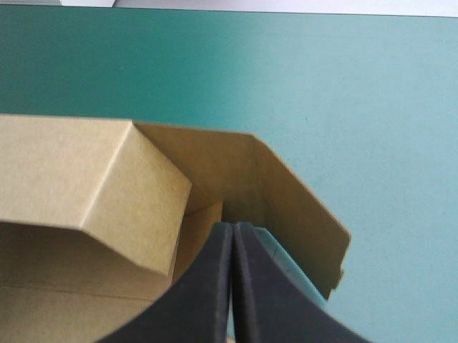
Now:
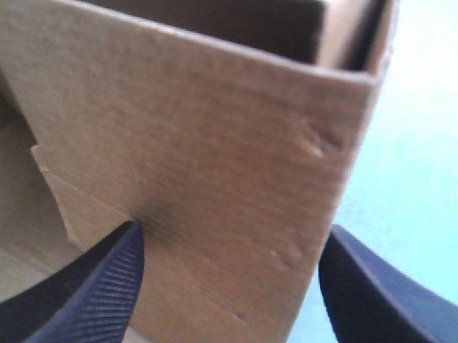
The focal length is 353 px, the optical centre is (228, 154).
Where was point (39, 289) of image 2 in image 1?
on the gripper
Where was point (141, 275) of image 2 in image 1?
on the gripper
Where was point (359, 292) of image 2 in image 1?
on the gripper
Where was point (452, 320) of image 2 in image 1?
on the gripper
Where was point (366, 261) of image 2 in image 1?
on the gripper
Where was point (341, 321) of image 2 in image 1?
on the gripper
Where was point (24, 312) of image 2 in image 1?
on the gripper
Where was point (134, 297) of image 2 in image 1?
on the gripper
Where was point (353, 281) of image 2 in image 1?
on the gripper
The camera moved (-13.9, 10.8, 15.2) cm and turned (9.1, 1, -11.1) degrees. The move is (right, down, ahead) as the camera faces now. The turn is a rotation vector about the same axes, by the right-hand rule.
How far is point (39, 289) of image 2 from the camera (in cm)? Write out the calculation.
Same point in image 1: it moves with the camera, so can't triangulate
Depth by eye ≈ 7.7 cm
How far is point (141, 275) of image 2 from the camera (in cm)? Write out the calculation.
Same point in image 1: it moves with the camera, so can't triangulate
Depth by eye ≈ 11.8 cm
